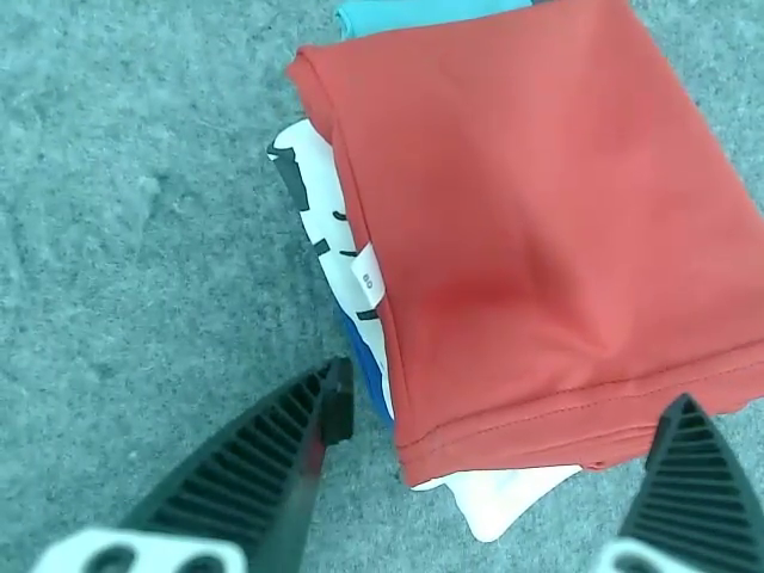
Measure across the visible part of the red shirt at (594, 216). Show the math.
Actual span ~ 13.3 cm
Edge pixels: (384, 277), (735, 177)
Span in pixels = sqrt((735 - 384)**2 + (277 - 177)**2) = 365 px
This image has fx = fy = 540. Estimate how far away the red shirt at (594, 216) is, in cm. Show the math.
Distance = focal length * actual span / span in pixels = 540 * 13.3 / 365 = 19.7 cm
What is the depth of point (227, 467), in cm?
9.1
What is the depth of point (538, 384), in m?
0.182
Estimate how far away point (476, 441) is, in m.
0.182
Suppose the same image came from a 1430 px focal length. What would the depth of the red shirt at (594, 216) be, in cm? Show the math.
Distance = focal length * actual span / span in pixels = 1430 * 13.3 / 365 = 52.1 cm
